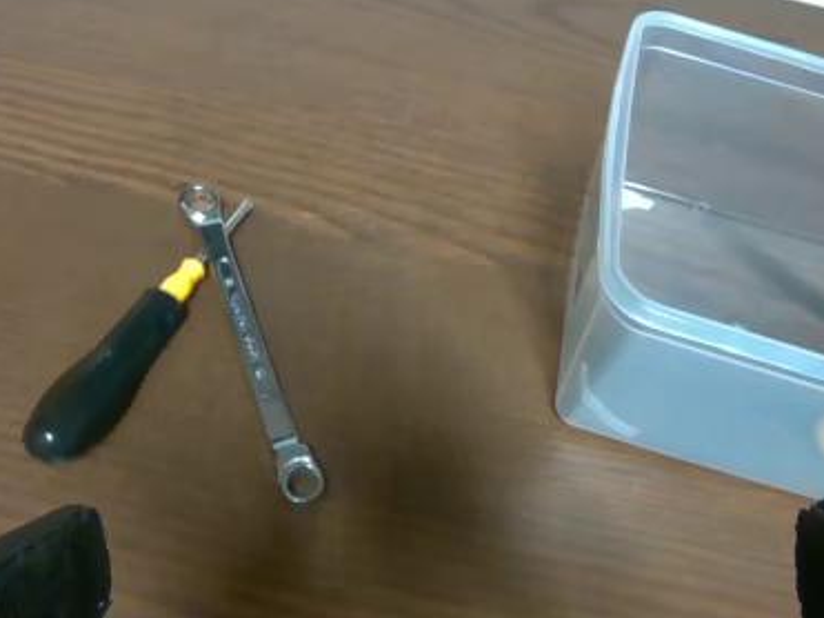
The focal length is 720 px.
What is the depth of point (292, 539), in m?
0.260
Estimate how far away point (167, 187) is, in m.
0.363
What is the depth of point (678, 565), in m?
0.276
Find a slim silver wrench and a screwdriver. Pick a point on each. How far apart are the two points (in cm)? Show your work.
Slim silver wrench: pixel (201, 205), depth ≈ 35.3 cm
Screwdriver: pixel (83, 405), depth ≈ 26.3 cm
Offset in the image plane ≈ 8.3 cm
Depth offset = 35.3 − 26.3 = 9.0 cm
Total distance = √(offset in the image plane² + depth offset²) = √(8.3² + 9.0²) = 12.2 cm
